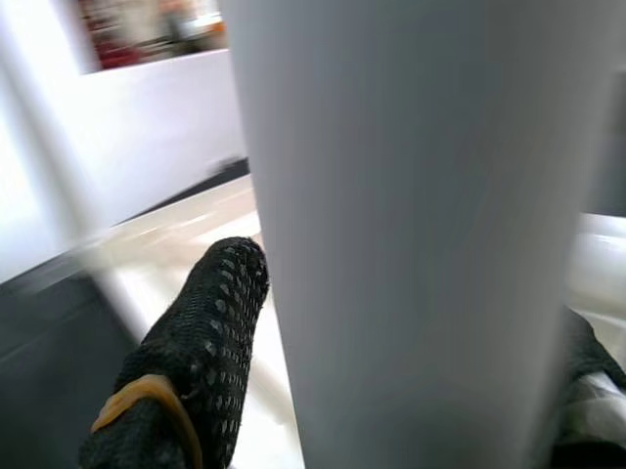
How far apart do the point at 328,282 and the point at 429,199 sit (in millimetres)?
19

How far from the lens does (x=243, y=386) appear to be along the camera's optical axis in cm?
6.7

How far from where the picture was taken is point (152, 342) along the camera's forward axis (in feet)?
0.198

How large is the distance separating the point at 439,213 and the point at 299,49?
25mm

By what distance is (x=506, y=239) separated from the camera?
0.156 ft

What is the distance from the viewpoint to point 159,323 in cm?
6.3

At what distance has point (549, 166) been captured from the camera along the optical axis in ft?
0.149

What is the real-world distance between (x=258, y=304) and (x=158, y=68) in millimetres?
814

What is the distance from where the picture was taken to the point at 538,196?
0.047 meters

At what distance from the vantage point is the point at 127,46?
790 mm

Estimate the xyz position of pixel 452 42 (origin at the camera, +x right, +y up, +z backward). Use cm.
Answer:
(1.3, 1.7, -3.7)

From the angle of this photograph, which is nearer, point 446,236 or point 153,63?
point 446,236

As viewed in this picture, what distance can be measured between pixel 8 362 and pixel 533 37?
1.436 ft

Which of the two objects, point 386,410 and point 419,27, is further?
point 386,410

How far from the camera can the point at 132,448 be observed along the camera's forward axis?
0.054 m

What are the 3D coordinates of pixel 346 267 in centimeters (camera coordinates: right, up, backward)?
(0.5, -0.5, -5.4)

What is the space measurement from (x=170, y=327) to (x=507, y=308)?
0.160 ft

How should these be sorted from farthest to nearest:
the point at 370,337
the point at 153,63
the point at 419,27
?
the point at 153,63 > the point at 370,337 > the point at 419,27

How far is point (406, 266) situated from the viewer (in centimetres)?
5.1

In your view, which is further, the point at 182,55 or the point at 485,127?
the point at 182,55

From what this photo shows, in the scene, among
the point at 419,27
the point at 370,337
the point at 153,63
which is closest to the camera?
the point at 419,27

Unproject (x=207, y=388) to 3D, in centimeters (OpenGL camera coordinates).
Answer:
(-1.6, -2.4, -6.0)
